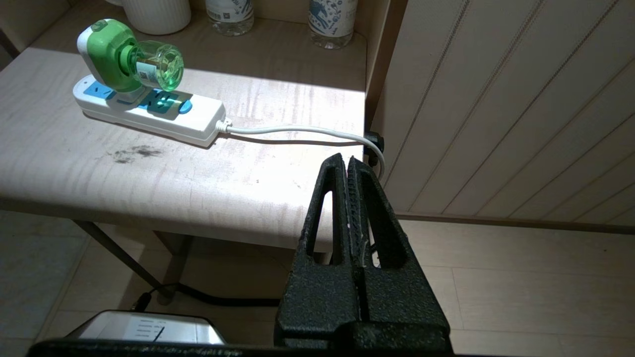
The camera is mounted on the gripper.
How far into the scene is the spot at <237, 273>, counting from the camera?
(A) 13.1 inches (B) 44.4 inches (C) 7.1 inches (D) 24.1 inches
B
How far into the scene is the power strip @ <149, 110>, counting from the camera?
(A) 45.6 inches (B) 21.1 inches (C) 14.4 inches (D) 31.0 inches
C
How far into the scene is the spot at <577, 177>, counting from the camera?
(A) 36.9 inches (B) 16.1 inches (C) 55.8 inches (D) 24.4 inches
A
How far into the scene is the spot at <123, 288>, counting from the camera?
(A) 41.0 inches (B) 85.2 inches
A
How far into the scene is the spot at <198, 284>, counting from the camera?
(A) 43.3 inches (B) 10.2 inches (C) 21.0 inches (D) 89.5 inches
A
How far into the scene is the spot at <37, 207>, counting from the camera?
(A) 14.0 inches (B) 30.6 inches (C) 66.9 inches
A
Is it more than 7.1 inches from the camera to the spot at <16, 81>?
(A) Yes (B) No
A
